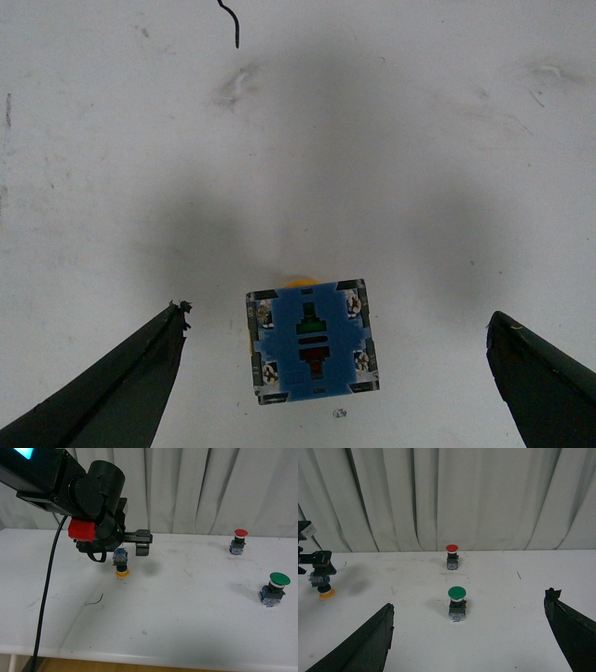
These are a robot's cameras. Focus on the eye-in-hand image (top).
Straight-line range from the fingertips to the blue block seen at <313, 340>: 1 centimetre.
